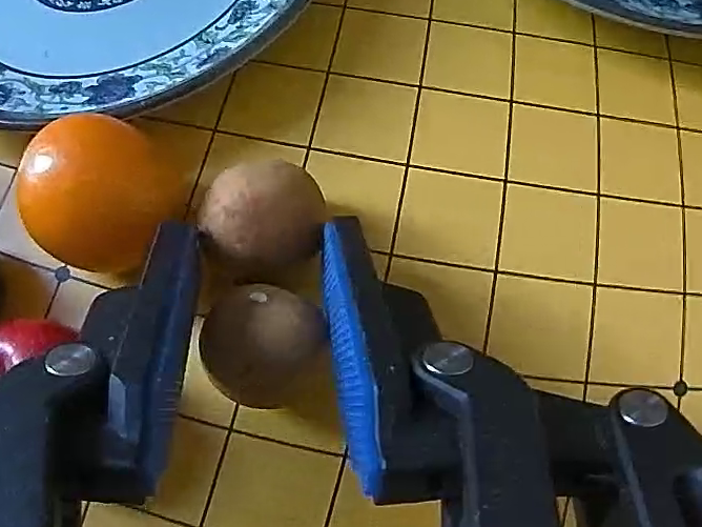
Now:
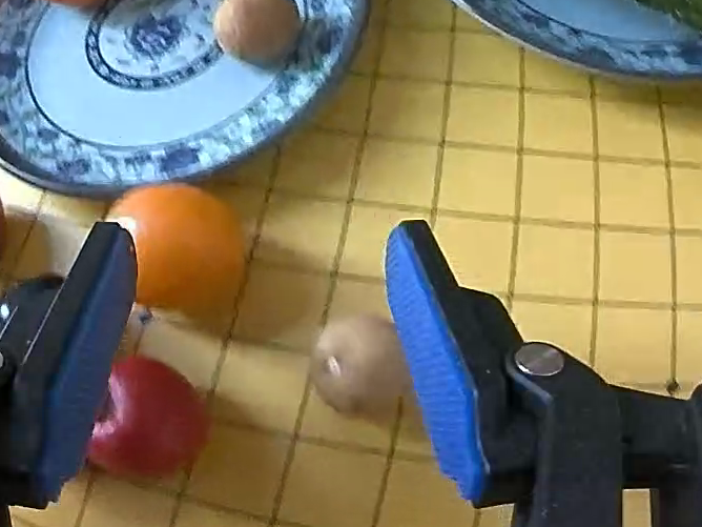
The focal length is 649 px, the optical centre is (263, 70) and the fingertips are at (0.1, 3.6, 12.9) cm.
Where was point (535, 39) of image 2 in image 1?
out of view
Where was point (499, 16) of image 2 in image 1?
out of view
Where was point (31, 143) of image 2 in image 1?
out of view
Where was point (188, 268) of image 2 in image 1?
[112, 219]
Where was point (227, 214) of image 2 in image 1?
[162, 155]
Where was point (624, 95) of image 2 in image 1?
[630, 47]
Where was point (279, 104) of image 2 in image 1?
[231, 32]
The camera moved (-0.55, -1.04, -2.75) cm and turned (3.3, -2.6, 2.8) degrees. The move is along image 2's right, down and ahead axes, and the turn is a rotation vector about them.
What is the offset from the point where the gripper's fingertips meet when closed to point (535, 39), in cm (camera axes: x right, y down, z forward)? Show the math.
In image 1: out of view, so can't triangulate
Depth ~ 18.3 cm
Right of the camera ~ 8.2 cm
Down from the camera ~ -0.9 cm
Offset = (right, down, depth) - fingertips = (8.2, -0.9, 18.3) - (0.1, 3.6, 12.9) = (8.1, -4.5, 5.4) cm
Between the fingers? no
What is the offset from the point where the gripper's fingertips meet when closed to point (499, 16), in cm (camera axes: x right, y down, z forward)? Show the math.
In image 1: out of view, so can't triangulate
Depth ~ 19.2 cm
Right of the camera ~ 7.3 cm
Down from the camera ~ -1.7 cm
Offset = (right, down, depth) - fingertips = (7.3, -1.7, 19.2) - (0.1, 3.6, 12.9) = (7.2, -5.3, 6.3) cm
Between the fingers? no
